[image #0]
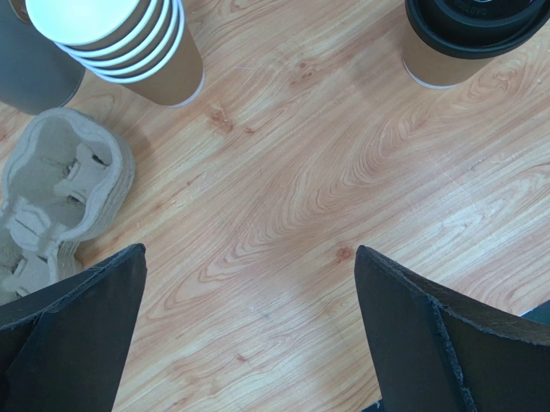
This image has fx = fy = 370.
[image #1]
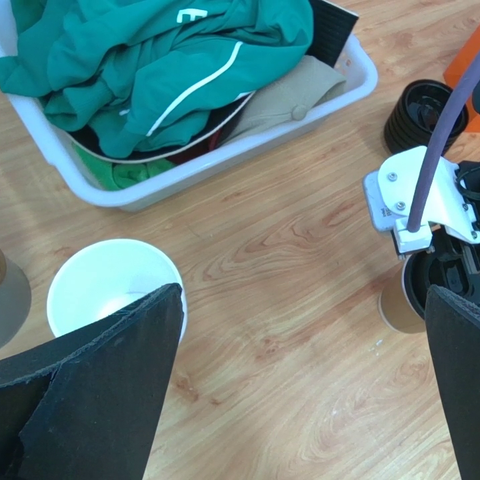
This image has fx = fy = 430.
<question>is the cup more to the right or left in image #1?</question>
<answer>Left.</answer>
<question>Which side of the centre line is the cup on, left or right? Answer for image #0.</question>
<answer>Right.</answer>
